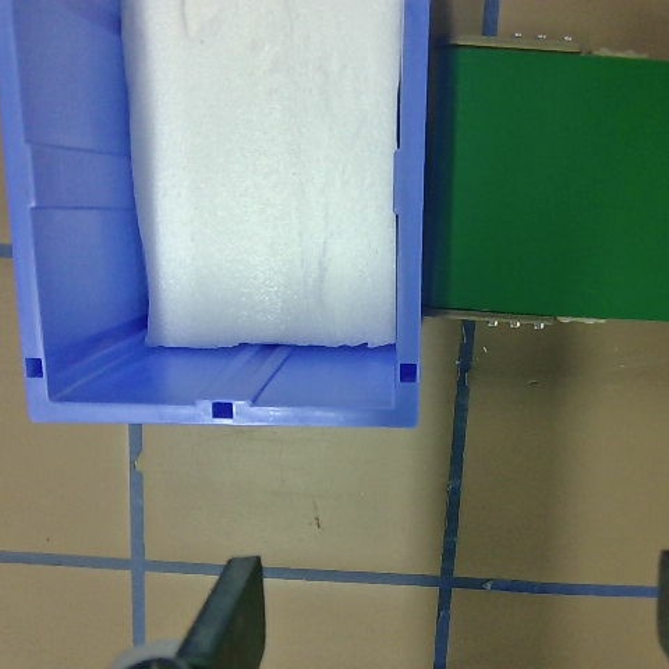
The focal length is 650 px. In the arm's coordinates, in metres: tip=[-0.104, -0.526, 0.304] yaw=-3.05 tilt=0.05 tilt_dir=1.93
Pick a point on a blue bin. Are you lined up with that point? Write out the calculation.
Blue bin: at (92, 372)
Spot straight below the gripper: (427, 394)
Error right in the image ~ -0.189 m
Error up in the image ~ 0.007 m
Image right, in the arm's axes = (cos(yaw), sin(yaw)) = (cos(-3.05), sin(-3.05)) = (-0.996, -0.091)
Image up, in the arm's axes = (-sin(yaw), cos(yaw)) = (0.091, -0.996)
Move = error right * image right + error up * image up = -0.189 * (-0.996, -0.091) + 0.007 * (0.091, -0.996) = (0.189, 0.010) m
Target = tip + move = (-0.104, -0.526) + (0.189, 0.010) = (0.085, -0.516) m
Distance to move = sqrt(0.189**2 + 0.010**2) = 0.189 m
Lined up (within 0.02 m)? 0.189 >= 0.02, so no
